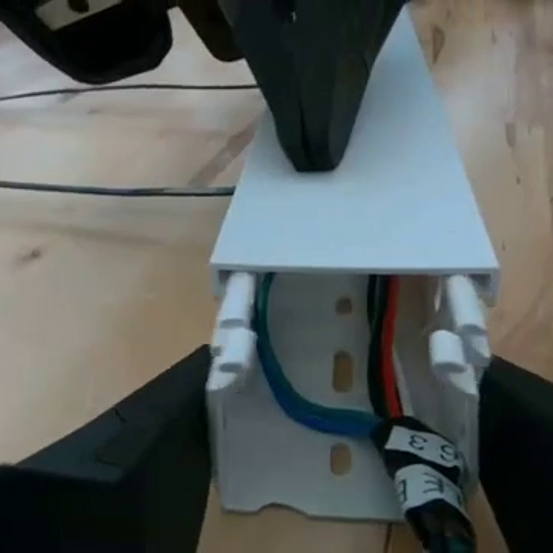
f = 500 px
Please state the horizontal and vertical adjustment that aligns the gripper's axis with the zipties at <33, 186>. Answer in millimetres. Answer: 122 millimetres left, then 22 millimetres up.
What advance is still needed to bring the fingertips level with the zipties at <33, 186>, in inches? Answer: 4.4 inches.
